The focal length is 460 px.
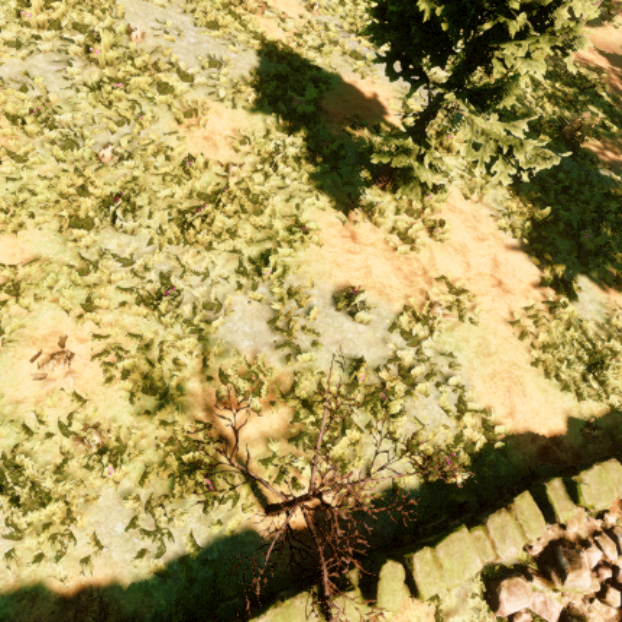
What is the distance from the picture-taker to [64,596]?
5079 millimetres

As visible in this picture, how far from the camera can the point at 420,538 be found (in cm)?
590

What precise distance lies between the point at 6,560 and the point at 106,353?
8.36ft

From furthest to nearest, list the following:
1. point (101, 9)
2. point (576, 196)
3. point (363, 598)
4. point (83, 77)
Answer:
point (576, 196), point (101, 9), point (83, 77), point (363, 598)

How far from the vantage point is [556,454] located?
301 inches

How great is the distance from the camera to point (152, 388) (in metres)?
6.23

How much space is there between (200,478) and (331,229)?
4.68m

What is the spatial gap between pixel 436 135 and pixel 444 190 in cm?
222

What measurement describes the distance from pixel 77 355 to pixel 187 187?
345 cm

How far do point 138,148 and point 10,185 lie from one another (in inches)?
85.9

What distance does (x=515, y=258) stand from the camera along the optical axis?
950cm

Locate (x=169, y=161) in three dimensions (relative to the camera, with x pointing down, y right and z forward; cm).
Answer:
(-270, -256, 796)

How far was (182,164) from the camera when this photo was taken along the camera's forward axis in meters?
7.99

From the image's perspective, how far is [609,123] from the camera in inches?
535

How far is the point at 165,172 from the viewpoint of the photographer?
7.82m

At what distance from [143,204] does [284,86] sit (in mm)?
4323

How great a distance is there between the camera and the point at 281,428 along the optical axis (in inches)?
261

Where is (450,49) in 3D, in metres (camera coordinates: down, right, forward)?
(-3.77, 1.98, 6.63)

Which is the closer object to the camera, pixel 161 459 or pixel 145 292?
pixel 161 459

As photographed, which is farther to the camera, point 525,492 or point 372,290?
point 372,290

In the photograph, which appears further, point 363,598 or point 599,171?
point 599,171

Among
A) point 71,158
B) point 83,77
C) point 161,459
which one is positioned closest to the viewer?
point 161,459

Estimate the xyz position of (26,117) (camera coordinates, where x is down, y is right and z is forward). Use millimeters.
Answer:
(-3249, -4786, 7176)
